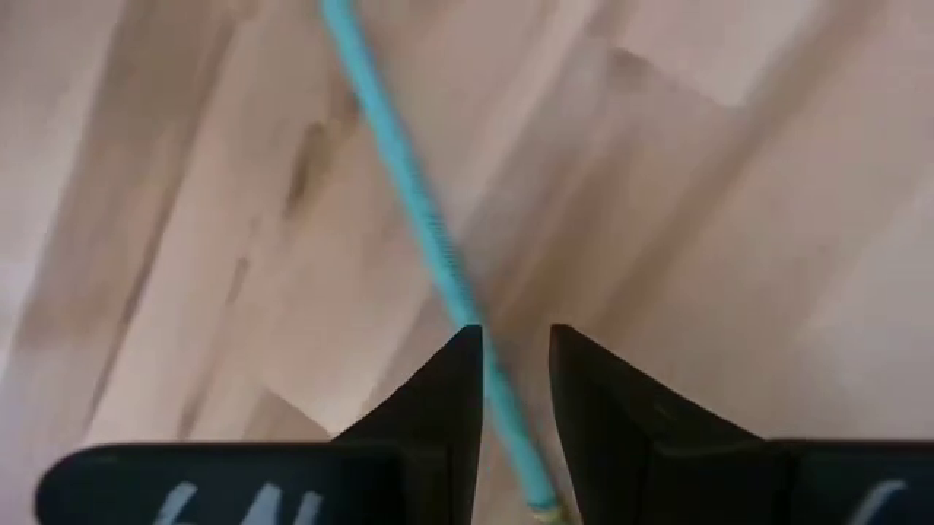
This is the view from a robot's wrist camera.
the teal pencil less than 0.1 m from the end effector fingertips yes
